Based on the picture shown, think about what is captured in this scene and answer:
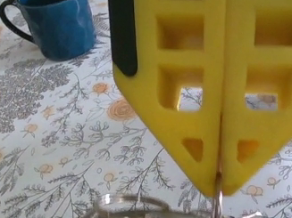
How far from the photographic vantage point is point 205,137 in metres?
0.080

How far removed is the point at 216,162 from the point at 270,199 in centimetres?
23.1

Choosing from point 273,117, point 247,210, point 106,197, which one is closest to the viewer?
point 273,117

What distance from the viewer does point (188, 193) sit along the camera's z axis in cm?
30.4

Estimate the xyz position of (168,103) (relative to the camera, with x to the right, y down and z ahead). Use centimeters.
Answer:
(0.6, -0.1, 8.8)

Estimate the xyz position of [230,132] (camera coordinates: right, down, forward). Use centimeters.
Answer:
(1.9, 0.5, 7.8)

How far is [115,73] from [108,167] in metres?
0.270

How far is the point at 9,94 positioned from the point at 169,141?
42.0 cm

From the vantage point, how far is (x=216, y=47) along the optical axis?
74 millimetres

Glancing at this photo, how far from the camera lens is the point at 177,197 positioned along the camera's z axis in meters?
0.303

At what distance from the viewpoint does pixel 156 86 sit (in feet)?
0.265

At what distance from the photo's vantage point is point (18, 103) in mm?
445

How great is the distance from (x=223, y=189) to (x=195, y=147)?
12 millimetres

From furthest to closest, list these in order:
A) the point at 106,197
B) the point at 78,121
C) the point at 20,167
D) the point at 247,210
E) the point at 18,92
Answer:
the point at 18,92
the point at 78,121
the point at 20,167
the point at 106,197
the point at 247,210

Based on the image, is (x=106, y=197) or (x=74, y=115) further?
(x=74, y=115)

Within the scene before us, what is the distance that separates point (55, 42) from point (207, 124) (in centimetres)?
43.3

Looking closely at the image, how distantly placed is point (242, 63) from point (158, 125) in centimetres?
2.4

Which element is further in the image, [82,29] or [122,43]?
[82,29]

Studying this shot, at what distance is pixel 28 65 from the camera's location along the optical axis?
51.0cm

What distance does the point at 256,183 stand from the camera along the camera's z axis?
29.8cm

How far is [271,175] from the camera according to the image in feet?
0.989

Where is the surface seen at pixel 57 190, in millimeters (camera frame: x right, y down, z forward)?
(-81, 76, 332)

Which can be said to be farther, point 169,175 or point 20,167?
point 20,167
